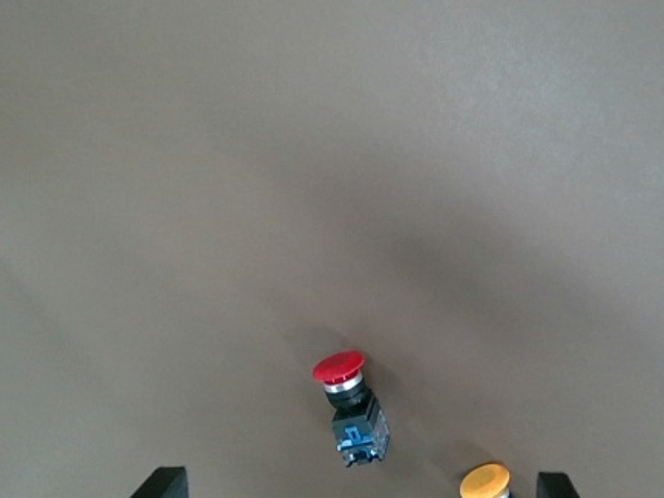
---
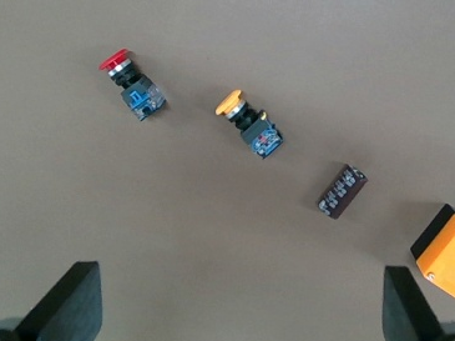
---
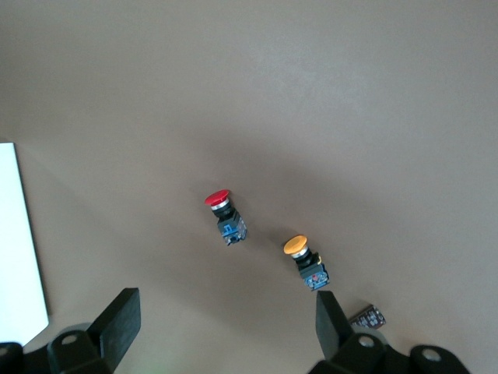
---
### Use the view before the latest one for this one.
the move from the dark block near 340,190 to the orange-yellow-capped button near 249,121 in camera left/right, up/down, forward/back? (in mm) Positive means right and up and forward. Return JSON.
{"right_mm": -106, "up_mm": 81, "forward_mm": -15}

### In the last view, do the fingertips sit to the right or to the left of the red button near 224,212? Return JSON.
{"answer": "right"}

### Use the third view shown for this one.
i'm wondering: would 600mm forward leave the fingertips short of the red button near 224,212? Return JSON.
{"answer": false}

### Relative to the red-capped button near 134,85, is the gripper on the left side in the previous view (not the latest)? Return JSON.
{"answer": false}

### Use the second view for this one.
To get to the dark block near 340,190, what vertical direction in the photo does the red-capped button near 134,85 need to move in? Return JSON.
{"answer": "down"}

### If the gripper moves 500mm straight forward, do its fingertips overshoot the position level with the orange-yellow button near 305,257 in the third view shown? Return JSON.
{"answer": true}

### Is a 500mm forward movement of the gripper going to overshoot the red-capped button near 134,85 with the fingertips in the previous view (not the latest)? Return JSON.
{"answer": true}

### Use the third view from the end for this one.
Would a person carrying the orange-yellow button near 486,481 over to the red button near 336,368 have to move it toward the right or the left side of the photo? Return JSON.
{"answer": "left"}

